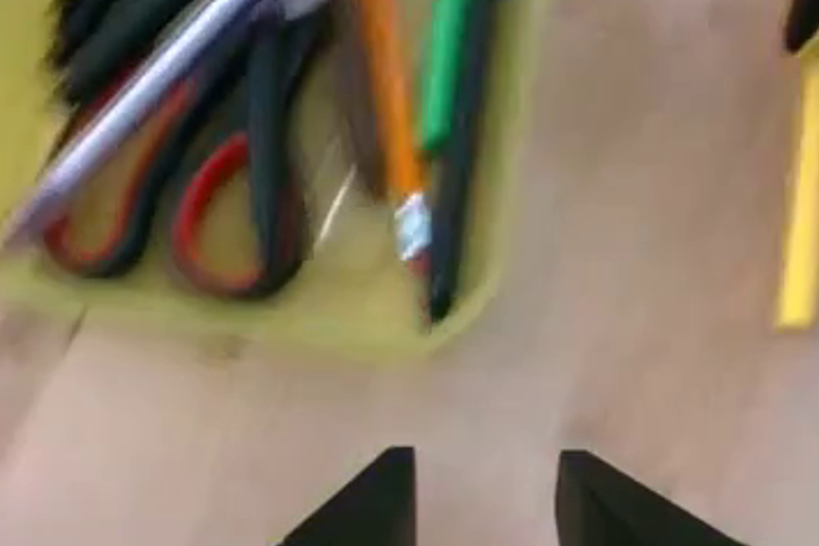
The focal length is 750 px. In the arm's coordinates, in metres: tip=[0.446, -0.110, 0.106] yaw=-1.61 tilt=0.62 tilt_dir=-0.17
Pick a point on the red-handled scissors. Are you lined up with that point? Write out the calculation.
Red-handled scissors: at (194, 190)
Spot straight below the gripper: (428, 515)
Gap right in the image ≈ -0.063 m
Gap up in the image ≈ 0.084 m
Image right, in the arm's axes = (cos(yaw), sin(yaw)) = (cos(-1.61), sin(-1.61)) = (-0.039, -0.999)
Image up, in the arm's axes = (-sin(yaw), cos(yaw)) = (0.999, -0.039)
Move = gap right · image right + gap up · image up = -0.063 · (-0.039, -0.999) + 0.084 · (0.999, -0.039) = (0.086, 0.060) m
Target = tip + move = (0.446, -0.110) + (0.086, 0.060) = (0.532, -0.050) m
Length of the move = √(0.086² + 0.060²) = 0.105 m
Lined up (within 0.02 m)? 0.105 ≥ 0.02, so no
